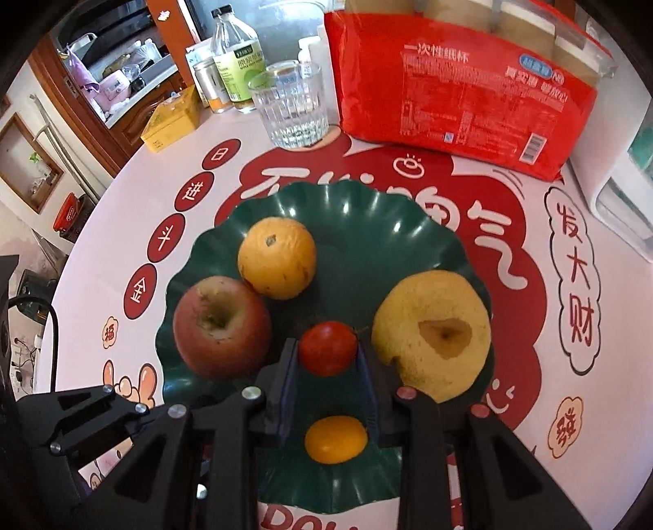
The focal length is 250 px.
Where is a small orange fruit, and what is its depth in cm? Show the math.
Pixel: (277, 255)
Edge pixels: (264, 295), (292, 219)
Apparent size = √((292 − 264)² + (295 − 219)²) = 81 px
Real size ≈ 4.9 cm
Depth = focal length × real size ÷ apparent size = 250 × 4.9 ÷ 81 = 15.1 cm
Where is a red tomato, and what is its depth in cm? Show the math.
Pixel: (327, 348)
Edge pixels: (298, 348), (356, 348)
Apparent size = 356 − 298 = 58 px
Real size ≈ 2.7 cm
Depth = focal length × real size ÷ apparent size = 250 × 2.7 ÷ 58 = 11.6 cm
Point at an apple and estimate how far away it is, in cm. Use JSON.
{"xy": [220, 321], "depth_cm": 12.8}
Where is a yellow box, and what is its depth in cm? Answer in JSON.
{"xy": [175, 118], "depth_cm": 29.6}
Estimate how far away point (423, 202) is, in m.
0.207
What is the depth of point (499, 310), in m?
0.160
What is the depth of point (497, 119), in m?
0.158
